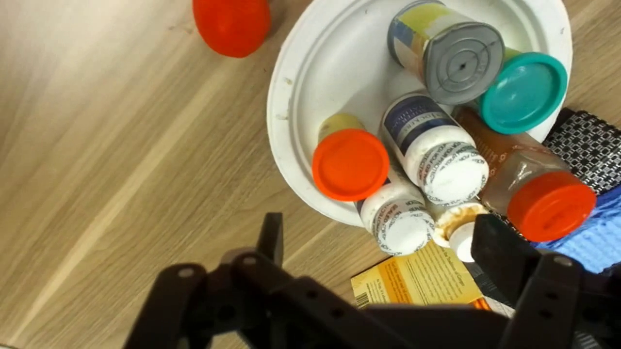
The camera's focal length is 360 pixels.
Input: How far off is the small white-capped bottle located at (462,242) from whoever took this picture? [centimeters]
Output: 22.4 cm
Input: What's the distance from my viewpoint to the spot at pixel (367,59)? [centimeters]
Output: 24.8 cm
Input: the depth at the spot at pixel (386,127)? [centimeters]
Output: 25.2 cm
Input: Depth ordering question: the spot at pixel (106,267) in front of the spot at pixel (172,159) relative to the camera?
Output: nope
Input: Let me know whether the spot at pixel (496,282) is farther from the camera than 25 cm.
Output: nope
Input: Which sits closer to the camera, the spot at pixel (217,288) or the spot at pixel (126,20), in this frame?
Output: the spot at pixel (217,288)
